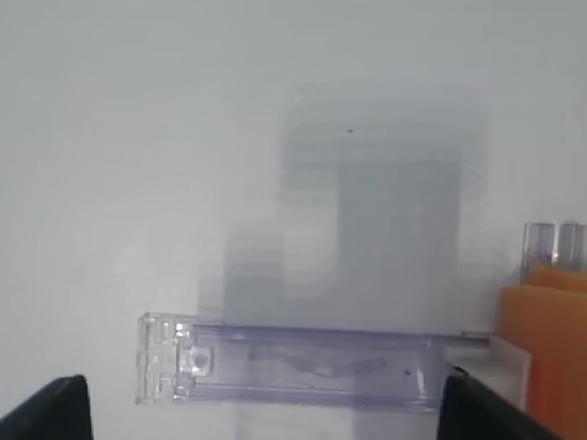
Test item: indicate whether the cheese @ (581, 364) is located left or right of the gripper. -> right
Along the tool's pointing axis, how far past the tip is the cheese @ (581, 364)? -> ~58 millimetres
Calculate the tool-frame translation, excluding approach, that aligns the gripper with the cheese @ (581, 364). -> 99 millimetres right and 27 millimetres down
